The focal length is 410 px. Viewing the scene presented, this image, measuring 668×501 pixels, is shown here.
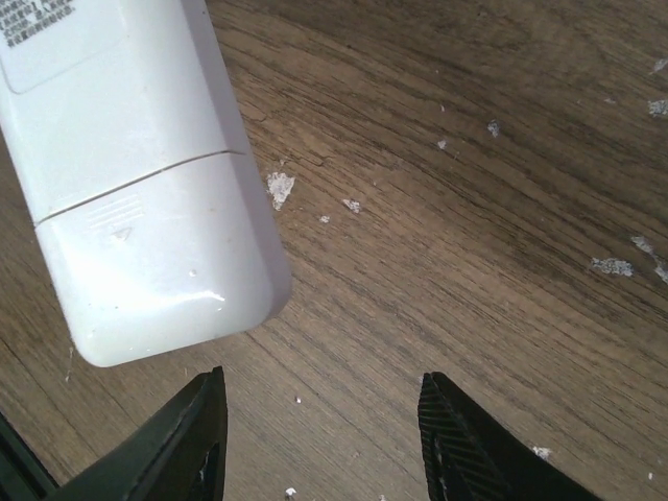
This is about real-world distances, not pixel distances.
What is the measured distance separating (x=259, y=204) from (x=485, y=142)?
0.449 ft

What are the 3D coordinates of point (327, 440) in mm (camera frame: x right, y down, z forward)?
(-2, 99, 210)

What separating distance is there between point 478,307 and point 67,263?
0.526 feet

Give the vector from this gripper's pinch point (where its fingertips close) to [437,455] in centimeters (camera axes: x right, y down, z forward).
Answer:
(1.9, 0.6, -1.6)

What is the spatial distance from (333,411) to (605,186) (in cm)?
16.4

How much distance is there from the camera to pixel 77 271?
0.09 metres

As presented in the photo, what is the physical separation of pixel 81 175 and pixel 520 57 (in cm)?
18.3

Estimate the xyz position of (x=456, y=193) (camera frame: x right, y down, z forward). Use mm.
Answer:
(58, -27, 191)

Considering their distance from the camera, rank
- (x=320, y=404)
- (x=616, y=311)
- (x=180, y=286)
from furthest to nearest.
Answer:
(x=320, y=404) → (x=616, y=311) → (x=180, y=286)

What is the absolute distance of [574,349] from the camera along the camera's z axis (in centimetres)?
17.2

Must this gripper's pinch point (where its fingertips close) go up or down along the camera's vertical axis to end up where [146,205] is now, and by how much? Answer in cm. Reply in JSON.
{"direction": "up", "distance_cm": 4.4}

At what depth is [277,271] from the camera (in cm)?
8.8

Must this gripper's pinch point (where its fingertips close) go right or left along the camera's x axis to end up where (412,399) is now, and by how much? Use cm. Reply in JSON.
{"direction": "right", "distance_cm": 3.7}

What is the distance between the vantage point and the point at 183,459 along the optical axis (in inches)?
2.69

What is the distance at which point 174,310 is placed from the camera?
8.4 cm

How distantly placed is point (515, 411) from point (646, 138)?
12.8 centimetres

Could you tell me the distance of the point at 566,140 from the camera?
17.5cm

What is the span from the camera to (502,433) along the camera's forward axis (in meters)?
0.06

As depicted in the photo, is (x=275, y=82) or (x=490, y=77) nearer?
(x=490, y=77)

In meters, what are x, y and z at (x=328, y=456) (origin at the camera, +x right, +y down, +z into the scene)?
(-0.002, 0.107, 0.210)

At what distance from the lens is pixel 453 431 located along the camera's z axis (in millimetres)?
68

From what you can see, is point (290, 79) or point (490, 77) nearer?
point (490, 77)

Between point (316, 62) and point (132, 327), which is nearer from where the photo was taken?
point (132, 327)

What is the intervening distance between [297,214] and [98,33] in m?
0.14

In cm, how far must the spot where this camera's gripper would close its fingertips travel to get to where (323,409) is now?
12.6

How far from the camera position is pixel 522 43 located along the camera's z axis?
7.19 inches

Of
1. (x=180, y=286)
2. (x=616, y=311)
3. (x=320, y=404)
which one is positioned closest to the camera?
(x=180, y=286)
